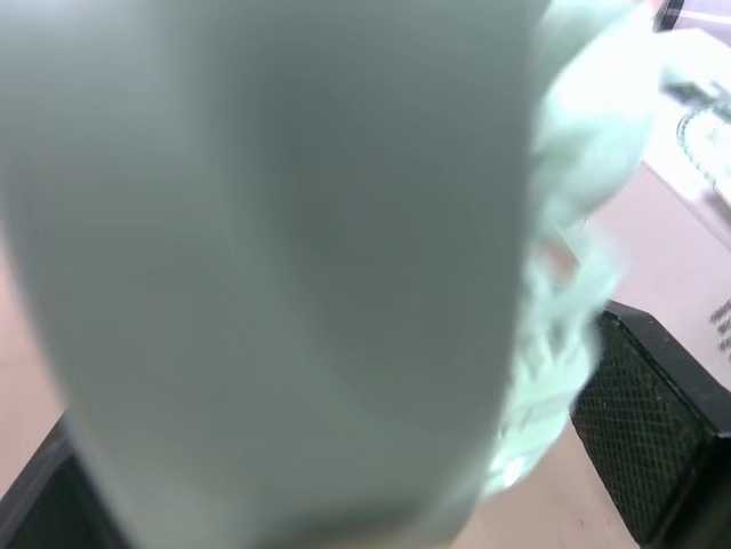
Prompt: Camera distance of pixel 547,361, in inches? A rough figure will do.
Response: 3 inches

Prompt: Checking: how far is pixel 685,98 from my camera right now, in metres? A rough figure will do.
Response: 0.26 metres

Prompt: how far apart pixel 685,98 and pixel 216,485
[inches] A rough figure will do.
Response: 12 inches

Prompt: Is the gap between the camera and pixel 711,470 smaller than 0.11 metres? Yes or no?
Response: yes

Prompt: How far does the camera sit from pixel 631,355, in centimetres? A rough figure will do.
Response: 7 centimetres

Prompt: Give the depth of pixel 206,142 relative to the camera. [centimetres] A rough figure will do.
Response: 12 centimetres

